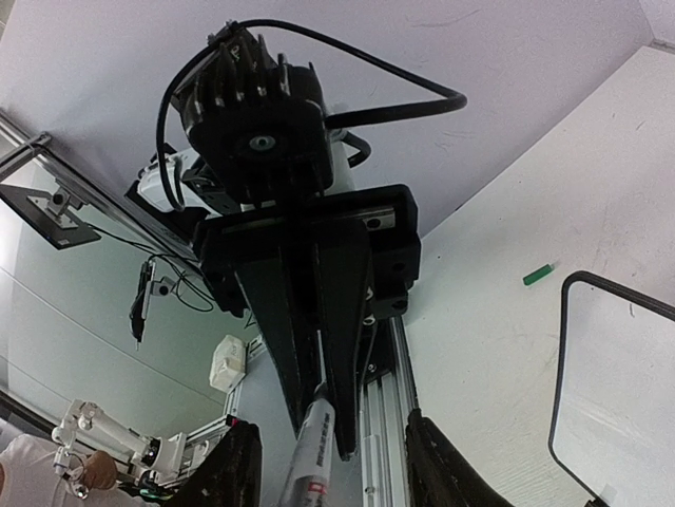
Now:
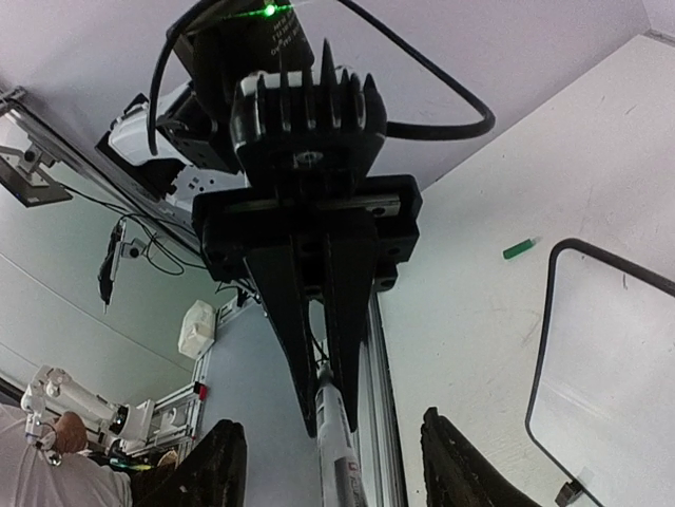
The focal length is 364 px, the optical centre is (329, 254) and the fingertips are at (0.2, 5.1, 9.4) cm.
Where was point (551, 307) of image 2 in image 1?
[565, 336]
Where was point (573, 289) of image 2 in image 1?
[585, 318]
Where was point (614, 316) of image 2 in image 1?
[624, 340]
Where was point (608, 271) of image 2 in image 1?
[615, 301]
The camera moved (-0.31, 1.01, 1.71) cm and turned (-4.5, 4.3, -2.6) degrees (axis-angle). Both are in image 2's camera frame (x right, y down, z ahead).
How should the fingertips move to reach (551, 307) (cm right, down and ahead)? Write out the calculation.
In image 1: (565, 336)
Lens distortion: too large to triangulate
Estimated depth ≈ 21.5 cm
Right of the camera ≈ 15.1 cm
Down from the camera ≈ 3.6 cm
From the fingertips = (right, down, depth) − fingertips = (15.1, 3.6, 21.5) − (0.2, 5.1, 9.4) = (14.9, -1.5, 12.1) cm
Is that point where the fingertips would close? no
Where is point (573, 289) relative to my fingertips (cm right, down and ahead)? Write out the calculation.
In image 1: (585, 318)
Lens distortion: too large to triangulate
Estimated depth ≈ 19.1 cm
Right of the camera ≈ 15.2 cm
Down from the camera ≈ 2.2 cm
From the fingertips = (right, down, depth) − fingertips = (15.2, 2.2, 19.1) − (0.2, 5.1, 9.4) = (15.0, -2.9, 9.7) cm
Is that point where the fingertips would close? no
